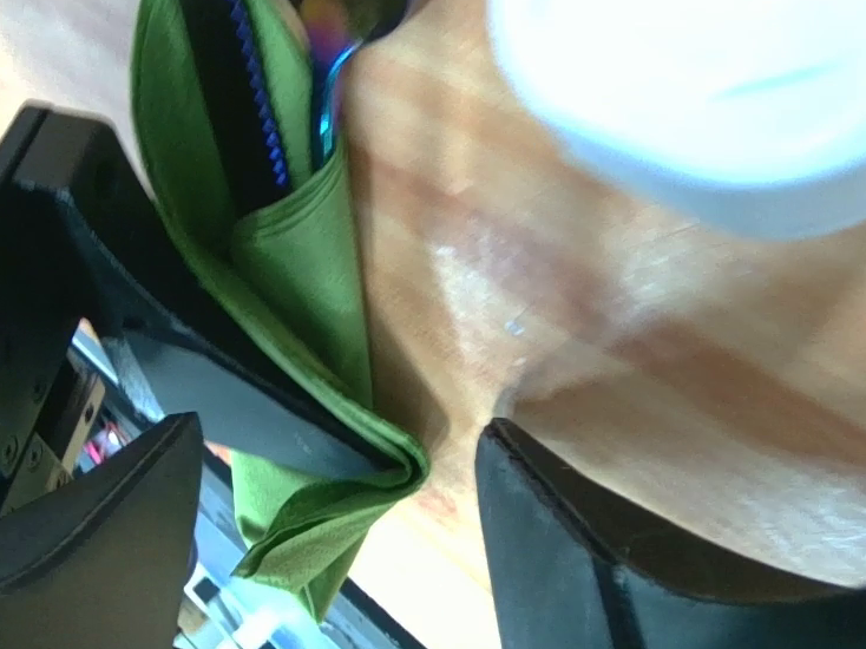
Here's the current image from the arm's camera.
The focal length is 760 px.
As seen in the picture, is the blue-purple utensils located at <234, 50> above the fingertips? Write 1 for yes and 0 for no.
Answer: 1.
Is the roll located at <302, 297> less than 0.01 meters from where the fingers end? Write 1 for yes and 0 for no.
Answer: 0
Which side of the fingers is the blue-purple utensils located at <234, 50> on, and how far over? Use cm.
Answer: Roughly 1.5 centimeters left for the blue-purple utensils located at <234, 50>.
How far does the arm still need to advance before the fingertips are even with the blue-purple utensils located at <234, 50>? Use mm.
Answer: Close to 25 millimeters.
